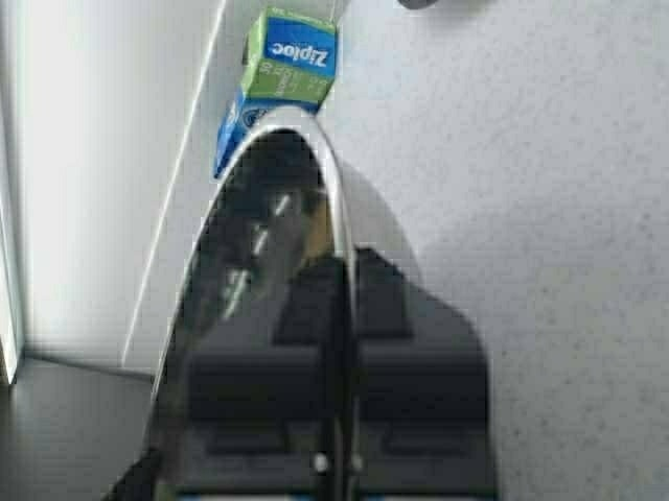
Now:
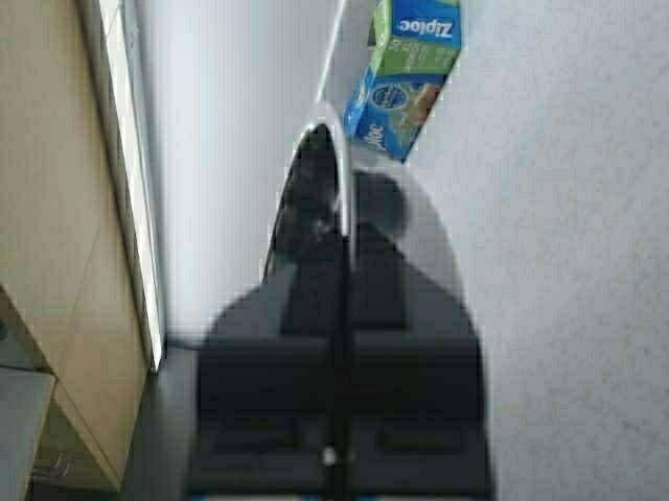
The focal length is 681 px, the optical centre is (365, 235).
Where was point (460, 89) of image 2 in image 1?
[329, 121]
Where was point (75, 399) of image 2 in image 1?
out of view
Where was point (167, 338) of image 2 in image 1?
[25, 346]
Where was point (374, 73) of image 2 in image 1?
[245, 94]
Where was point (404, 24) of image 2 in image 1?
[277, 47]
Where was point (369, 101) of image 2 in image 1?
[239, 123]
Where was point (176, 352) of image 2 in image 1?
[33, 361]
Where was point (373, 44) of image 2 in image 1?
[246, 61]
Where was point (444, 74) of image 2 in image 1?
[318, 102]
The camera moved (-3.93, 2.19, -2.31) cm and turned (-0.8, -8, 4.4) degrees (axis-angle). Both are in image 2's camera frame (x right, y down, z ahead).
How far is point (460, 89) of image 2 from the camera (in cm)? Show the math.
Same point in image 1: (329, 121)
Lens distortion: small
With the camera's turn undone = (329, 121) rotated by (0.8, 8, -4.4) degrees = (415, 110)
Shift in x = 415 - 460 = -45 px
Pixels from centre = 415 - 365 = 50 px
Depth = (focal length * move right - pixels from centre * move ahead) / shift = (681 * (-3.93) - 50 * (-2.31)) / (-45) = (-2676.33 - (-115.5)) / (-45) = -2560.83 / (-45) = 56.9 cm
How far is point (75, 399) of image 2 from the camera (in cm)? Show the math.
Same point in image 1: out of view, so can't triangulate
Depth by eye ≈ 78.9 cm
